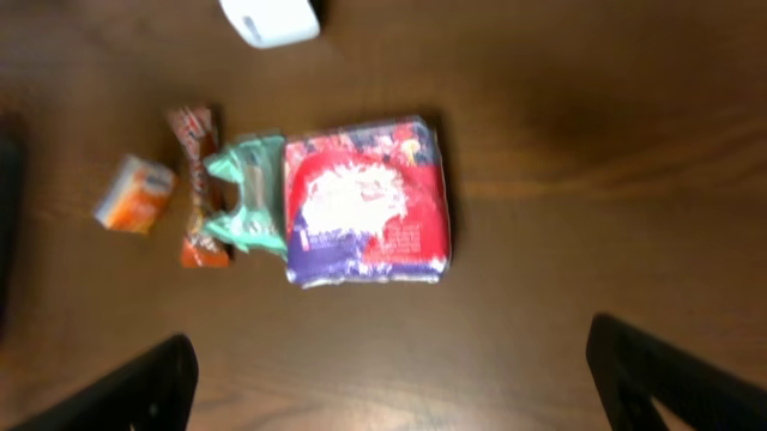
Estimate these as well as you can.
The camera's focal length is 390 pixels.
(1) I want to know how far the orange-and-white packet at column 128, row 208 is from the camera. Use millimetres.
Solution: Around 387 millimetres.
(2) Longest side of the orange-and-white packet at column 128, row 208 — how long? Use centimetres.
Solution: Somewhere around 7.7 centimetres.
